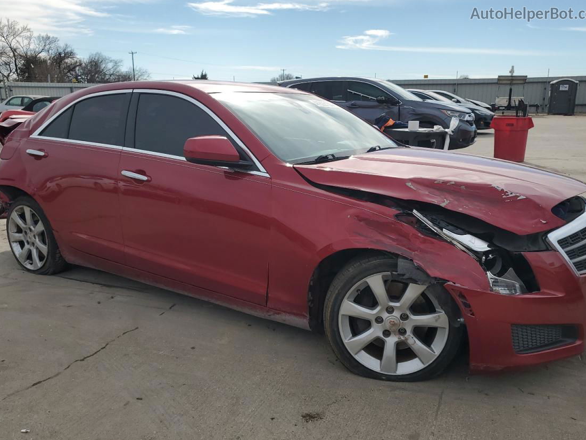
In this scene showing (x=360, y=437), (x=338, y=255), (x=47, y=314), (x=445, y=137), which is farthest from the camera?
(x=445, y=137)

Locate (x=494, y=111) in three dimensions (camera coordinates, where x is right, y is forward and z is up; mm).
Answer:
(8286, 22933, 4460)

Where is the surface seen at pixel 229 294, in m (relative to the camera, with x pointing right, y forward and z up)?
(-0.40, 3.53, -0.47)

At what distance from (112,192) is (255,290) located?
1372mm

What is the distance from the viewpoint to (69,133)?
4437 millimetres

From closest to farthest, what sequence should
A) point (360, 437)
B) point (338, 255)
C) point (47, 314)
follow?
point (360, 437), point (338, 255), point (47, 314)

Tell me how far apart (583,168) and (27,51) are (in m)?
72.8

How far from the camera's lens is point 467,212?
8.94 feet

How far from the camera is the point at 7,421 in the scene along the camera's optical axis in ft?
8.74

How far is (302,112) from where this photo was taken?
404cm

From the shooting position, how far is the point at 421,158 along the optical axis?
11.8 ft

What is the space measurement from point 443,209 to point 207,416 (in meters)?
1.56

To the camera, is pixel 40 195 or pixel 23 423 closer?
pixel 23 423

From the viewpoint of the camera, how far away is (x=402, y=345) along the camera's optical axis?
2938mm

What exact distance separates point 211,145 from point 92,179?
4.19 feet

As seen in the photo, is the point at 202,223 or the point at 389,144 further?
the point at 389,144

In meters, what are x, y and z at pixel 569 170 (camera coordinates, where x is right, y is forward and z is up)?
(5.05, 10.14, 0.91)

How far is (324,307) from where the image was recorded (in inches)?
122

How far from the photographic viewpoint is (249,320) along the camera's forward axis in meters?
3.84

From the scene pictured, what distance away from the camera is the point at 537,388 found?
9.54 ft

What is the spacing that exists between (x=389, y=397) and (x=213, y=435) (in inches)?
35.6

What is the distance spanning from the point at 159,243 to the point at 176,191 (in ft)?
1.37

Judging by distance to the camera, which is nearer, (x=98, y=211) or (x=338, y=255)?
(x=338, y=255)
